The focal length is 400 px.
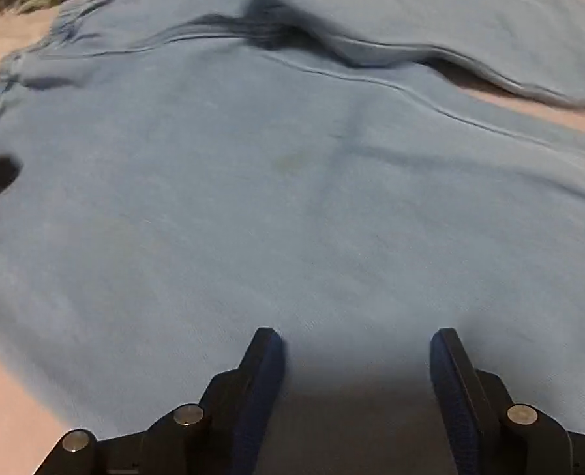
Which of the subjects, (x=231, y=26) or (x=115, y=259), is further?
(x=231, y=26)

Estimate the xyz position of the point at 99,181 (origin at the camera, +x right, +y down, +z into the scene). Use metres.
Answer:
(-0.097, -0.027, 0.184)

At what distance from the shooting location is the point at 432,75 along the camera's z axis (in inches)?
7.19

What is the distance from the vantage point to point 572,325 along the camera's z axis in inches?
4.35

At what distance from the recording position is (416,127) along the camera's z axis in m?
0.167

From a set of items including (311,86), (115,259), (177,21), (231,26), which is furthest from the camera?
(177,21)

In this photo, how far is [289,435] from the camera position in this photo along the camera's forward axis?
110mm

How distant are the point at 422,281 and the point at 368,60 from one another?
11.8 centimetres

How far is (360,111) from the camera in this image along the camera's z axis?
174 mm

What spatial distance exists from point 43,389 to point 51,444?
0.021 meters

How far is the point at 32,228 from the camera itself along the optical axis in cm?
17.5

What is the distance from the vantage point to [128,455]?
0.241ft

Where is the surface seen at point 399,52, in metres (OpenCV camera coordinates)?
(0.050, -0.093, 0.182)

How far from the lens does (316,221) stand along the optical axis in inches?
5.95

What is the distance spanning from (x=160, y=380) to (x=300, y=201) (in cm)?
8.4

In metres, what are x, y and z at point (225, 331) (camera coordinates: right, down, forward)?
(-0.023, 0.031, 0.132)

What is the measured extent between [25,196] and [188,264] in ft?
0.405

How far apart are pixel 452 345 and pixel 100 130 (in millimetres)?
207

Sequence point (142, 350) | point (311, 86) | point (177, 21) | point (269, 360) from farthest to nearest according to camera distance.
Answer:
point (177, 21), point (311, 86), point (142, 350), point (269, 360)

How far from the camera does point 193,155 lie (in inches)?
7.17

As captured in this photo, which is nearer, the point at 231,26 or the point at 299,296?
the point at 299,296

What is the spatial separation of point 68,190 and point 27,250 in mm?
37

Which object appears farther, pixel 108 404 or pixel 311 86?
pixel 311 86
